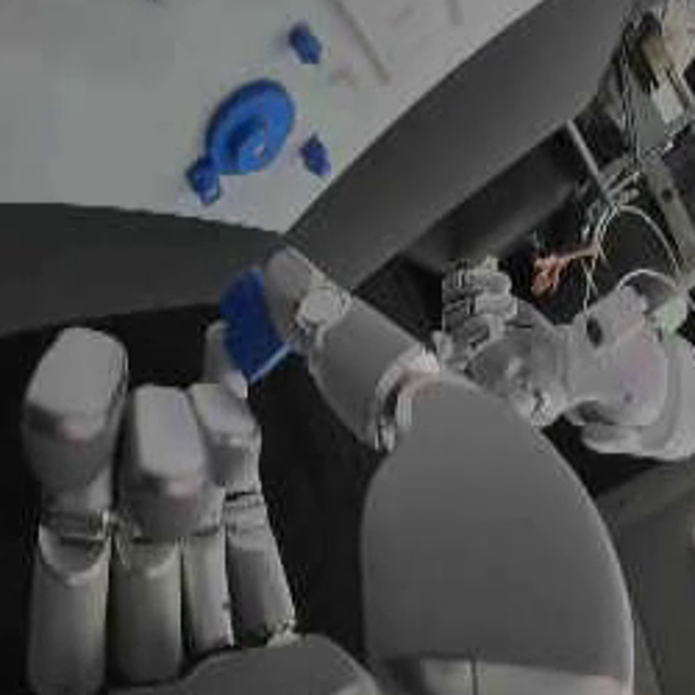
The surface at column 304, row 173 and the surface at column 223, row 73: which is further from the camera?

It would be the surface at column 304, row 173.

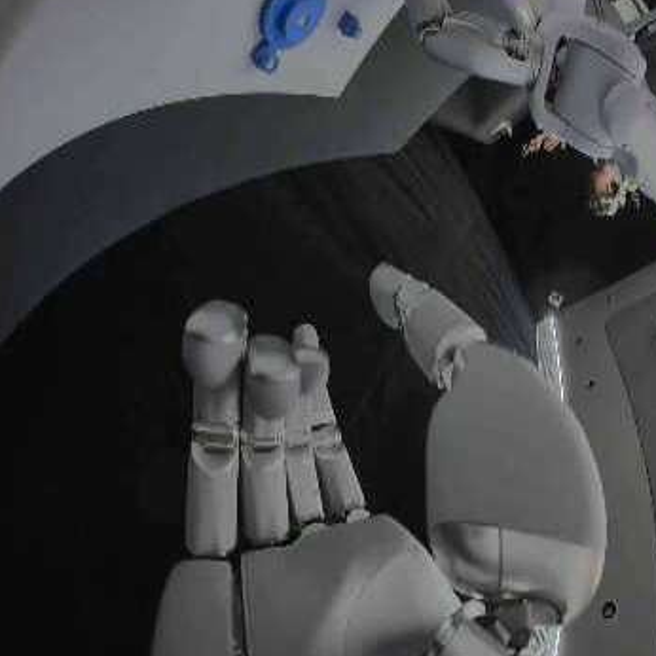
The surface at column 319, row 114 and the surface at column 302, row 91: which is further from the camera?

It would be the surface at column 319, row 114.

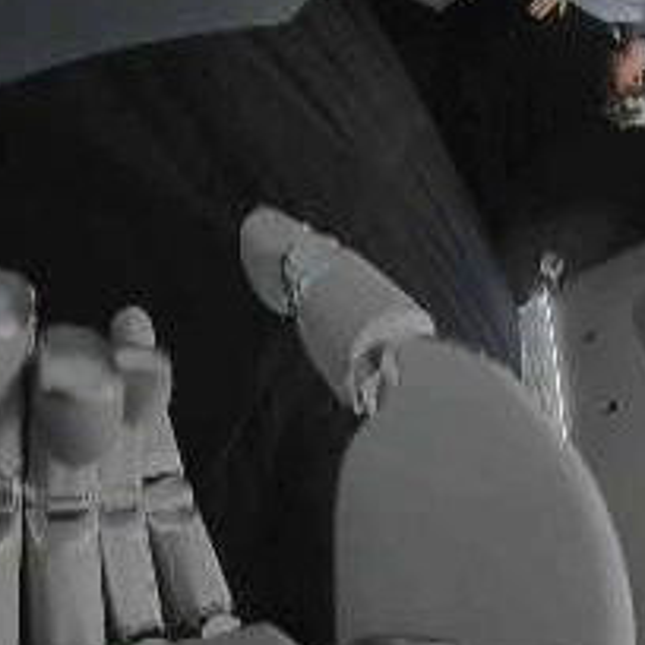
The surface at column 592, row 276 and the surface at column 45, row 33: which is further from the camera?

It would be the surface at column 592, row 276.

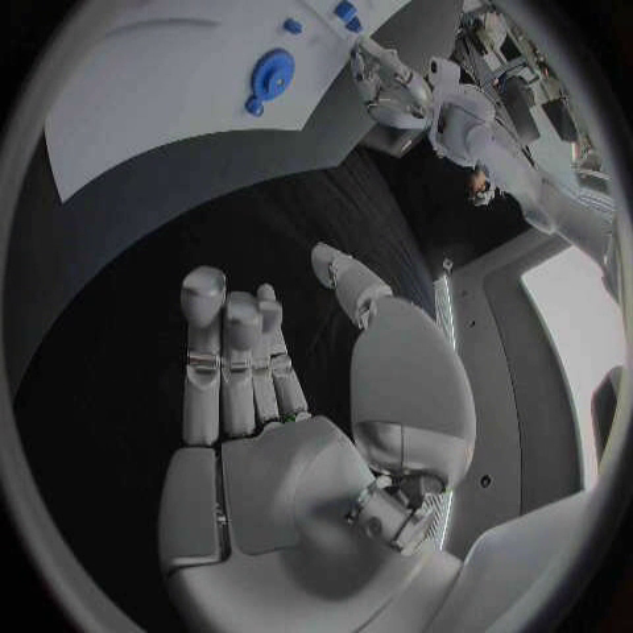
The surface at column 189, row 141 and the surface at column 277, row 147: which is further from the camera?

It would be the surface at column 277, row 147.

